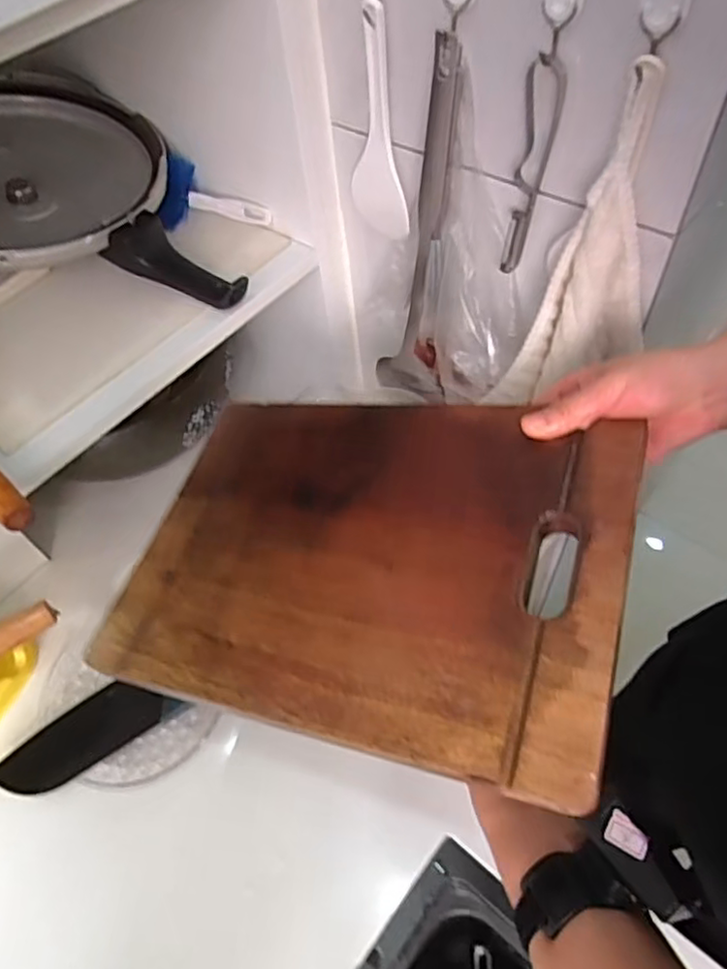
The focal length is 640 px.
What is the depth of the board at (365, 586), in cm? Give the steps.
Endpoints: (86, 653), (619, 650)
Real size: about 37.4 cm
Size in the image = sqrt((619 - 86)^2 + (653 - 650)^2) = 533 px
Distance from the camera = focal length * real size / size in the image = 640 * 37.4 / 533 = 44.9 cm
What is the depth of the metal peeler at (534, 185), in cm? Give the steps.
Endpoints: (546, 53), (515, 270)
Real size: about 16.4 cm
Size in the image = sqrt((546 - 515)^2 + (270 - 53)^2) = 219 px
Distance from the camera = focal length * real size / size in the image = 640 * 16.4 / 219 = 47.9 cm
